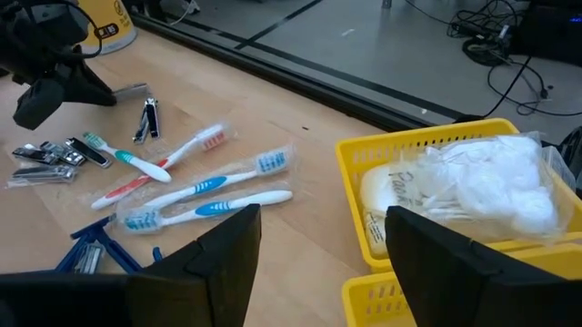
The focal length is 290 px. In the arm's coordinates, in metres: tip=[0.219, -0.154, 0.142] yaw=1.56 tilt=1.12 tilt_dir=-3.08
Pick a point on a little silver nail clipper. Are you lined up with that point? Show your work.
Little silver nail clipper: pixel (148, 115)
Spot straight below the gripper: (332, 323)
Offset right in the picture ≈ -0.222 m
Offset up in the picture ≈ 0.251 m
Picture right, in the arm's axes = (cos(yaw), sin(yaw)) = (cos(1.56), sin(1.56)) = (0.011, 1.000)
Picture up, in the arm's axes = (-sin(yaw), cos(yaw)) = (-1.000, 0.011)
Move = offset right * picture right + offset up * picture up = -0.222 * (0.011, 1.000) + 0.251 * (-1.000, 0.011) = (-0.253, -0.219) m
Goal = tip + move = (0.219, -0.154) + (-0.253, -0.219) = (-0.034, -0.373) m
Distance to move = sqrt((-0.253)^2 + (-0.219)^2) = 0.335 m
Lined up (within 0.02 m)? 0.335 >= 0.02, so no
